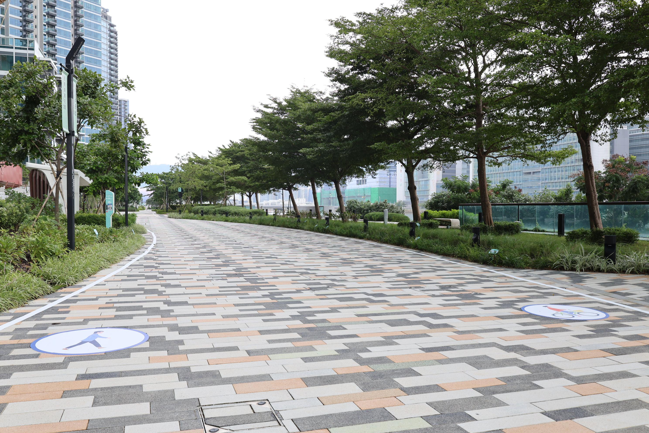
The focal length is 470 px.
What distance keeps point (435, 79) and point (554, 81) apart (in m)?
3.47

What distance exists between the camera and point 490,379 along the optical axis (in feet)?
13.7

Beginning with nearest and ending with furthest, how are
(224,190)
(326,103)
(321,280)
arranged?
(321,280) → (326,103) → (224,190)

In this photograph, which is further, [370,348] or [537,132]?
[537,132]

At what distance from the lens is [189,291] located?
8.45m

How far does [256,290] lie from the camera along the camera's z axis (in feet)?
28.6

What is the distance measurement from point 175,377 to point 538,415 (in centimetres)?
295

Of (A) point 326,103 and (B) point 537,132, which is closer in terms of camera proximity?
(B) point 537,132

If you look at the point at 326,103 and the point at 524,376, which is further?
the point at 326,103

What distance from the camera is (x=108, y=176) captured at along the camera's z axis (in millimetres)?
26859

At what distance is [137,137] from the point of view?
22094mm

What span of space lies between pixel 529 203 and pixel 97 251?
19768mm

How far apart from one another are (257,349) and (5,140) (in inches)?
597

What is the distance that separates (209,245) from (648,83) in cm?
1473

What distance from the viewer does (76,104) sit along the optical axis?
1596 centimetres

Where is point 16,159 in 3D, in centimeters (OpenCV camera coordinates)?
(-1100, -204, 1689)

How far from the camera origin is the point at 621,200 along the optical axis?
1264 inches

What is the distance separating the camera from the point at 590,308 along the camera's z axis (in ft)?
23.8

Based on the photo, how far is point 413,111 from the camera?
18.0 m

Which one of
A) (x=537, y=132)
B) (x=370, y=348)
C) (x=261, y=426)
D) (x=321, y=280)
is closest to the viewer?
(x=261, y=426)

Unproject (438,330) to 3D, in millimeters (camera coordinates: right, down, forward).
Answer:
(1424, 1422, 5902)

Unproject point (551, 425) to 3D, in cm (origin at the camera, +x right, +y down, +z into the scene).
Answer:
(158, 145, 330)

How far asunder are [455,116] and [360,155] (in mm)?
6212
